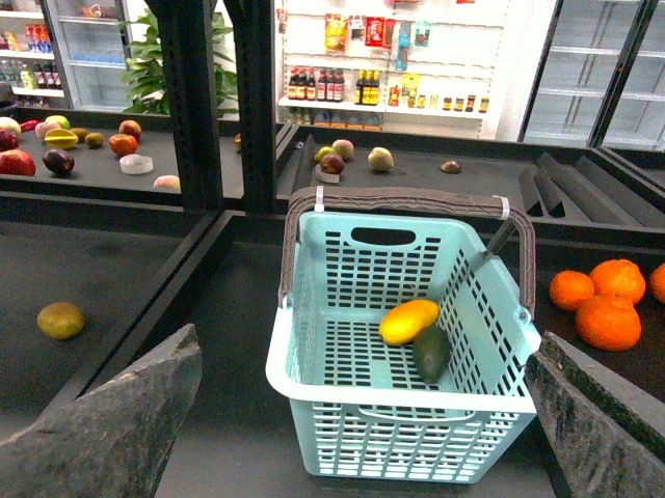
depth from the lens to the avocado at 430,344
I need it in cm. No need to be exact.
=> approximately 62 centimeters
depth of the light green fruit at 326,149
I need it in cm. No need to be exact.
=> approximately 146 centimeters
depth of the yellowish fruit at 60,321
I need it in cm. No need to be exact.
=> approximately 66 centimeters
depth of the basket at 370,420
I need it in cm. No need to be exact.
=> approximately 39 centimeters
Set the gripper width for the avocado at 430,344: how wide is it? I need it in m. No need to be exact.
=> approximately 0.06 meters
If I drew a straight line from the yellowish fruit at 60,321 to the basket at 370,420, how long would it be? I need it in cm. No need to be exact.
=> approximately 54 centimeters
